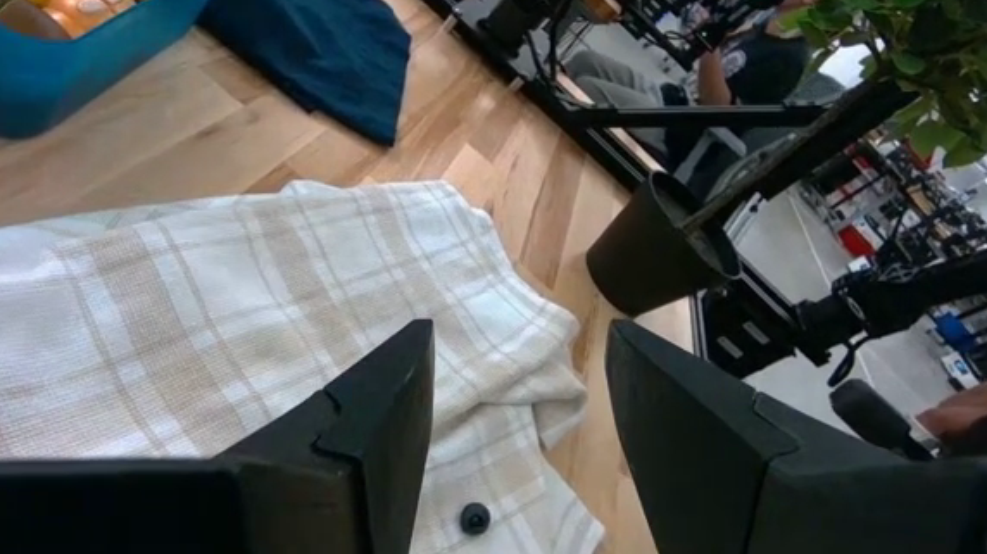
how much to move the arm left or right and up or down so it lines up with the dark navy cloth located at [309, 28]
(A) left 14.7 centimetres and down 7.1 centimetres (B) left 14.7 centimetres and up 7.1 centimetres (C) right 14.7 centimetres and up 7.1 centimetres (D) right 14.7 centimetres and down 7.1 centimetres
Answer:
B
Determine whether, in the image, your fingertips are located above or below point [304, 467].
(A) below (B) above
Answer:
B
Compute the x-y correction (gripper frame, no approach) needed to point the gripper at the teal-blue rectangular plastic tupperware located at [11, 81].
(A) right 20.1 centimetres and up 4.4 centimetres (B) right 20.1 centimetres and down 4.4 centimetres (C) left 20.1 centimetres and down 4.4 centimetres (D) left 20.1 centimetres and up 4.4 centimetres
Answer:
D
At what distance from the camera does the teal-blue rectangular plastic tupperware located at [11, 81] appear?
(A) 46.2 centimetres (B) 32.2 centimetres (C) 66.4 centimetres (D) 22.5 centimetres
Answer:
D
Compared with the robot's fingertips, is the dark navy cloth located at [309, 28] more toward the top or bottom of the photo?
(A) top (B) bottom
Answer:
A
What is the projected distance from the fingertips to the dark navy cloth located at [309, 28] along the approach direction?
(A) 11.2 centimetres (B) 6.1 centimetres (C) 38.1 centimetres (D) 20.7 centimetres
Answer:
C
